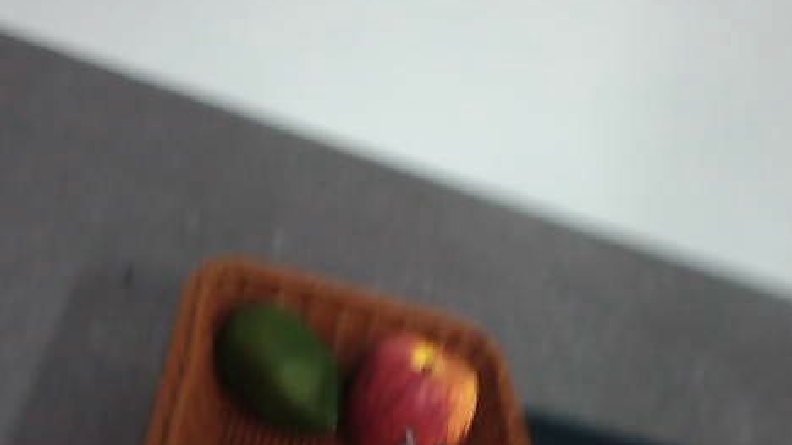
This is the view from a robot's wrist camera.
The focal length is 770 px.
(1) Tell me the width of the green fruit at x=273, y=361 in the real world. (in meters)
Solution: ~0.05 meters.
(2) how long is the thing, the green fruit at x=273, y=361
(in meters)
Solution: ~0.08 meters.
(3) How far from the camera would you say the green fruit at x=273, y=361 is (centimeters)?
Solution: ~40 centimeters.
